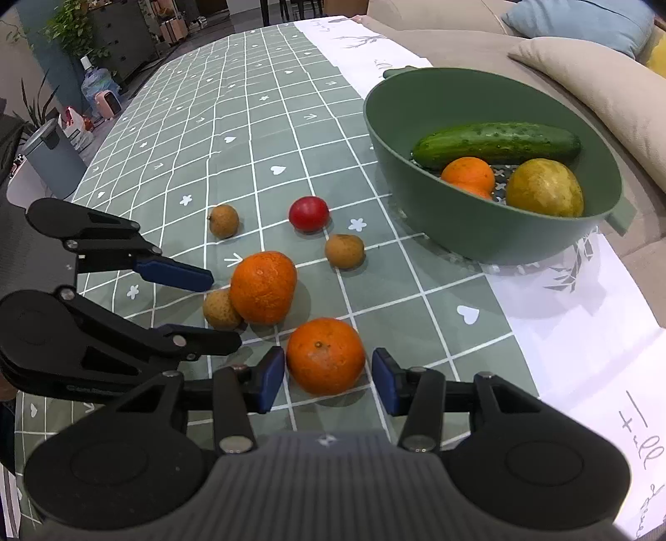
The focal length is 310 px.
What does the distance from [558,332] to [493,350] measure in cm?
5.5

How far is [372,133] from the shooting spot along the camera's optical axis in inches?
6.60

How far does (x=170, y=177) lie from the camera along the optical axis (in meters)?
0.315

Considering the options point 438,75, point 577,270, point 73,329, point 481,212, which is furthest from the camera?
point 438,75

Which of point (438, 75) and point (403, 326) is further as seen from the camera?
point (438, 75)

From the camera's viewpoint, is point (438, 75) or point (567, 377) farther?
point (438, 75)

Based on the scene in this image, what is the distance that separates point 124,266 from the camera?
0.544 feet

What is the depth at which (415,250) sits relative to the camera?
0.219 m

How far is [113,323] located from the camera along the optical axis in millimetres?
118

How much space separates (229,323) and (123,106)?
2597 mm

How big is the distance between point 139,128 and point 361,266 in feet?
1.591

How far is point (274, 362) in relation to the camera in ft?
0.391

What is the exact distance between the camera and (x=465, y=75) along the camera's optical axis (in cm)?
22.0

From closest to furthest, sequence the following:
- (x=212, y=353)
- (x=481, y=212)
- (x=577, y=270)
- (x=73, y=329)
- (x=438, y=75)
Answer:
1. (x=73, y=329)
2. (x=481, y=212)
3. (x=212, y=353)
4. (x=577, y=270)
5. (x=438, y=75)

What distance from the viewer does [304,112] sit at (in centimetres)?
34.4

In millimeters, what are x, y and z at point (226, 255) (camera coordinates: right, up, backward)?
(-80, 20, -239)

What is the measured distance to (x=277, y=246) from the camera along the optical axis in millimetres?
236

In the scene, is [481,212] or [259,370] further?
[481,212]

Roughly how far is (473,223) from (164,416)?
0.511 ft

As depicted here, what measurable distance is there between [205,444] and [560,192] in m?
0.279

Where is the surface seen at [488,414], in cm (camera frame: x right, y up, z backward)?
(3.9, -3.3, -6.4)

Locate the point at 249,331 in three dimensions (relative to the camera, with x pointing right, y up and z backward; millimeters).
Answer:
(-52, -33, -201)

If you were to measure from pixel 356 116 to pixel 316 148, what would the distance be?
0.075 meters
